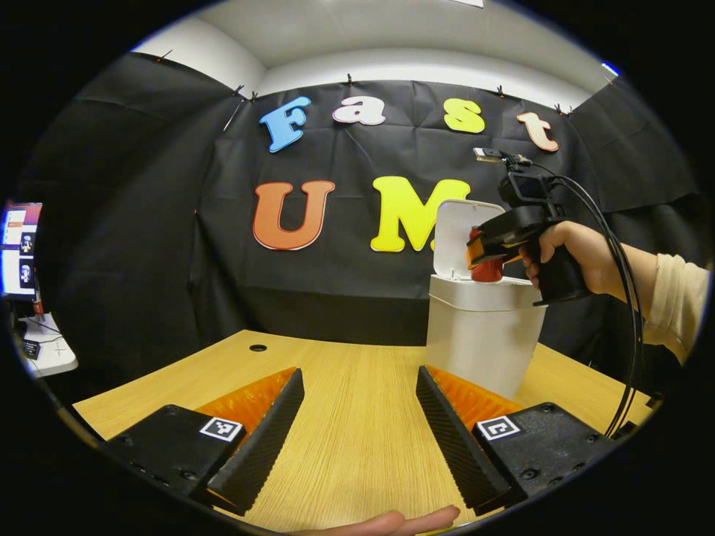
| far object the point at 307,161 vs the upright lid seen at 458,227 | point at 307,161 |
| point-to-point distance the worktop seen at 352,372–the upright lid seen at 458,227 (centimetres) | 45 |
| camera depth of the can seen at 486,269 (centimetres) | 34 |
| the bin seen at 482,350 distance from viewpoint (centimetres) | 31 |
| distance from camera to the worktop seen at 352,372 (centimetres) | 52 |
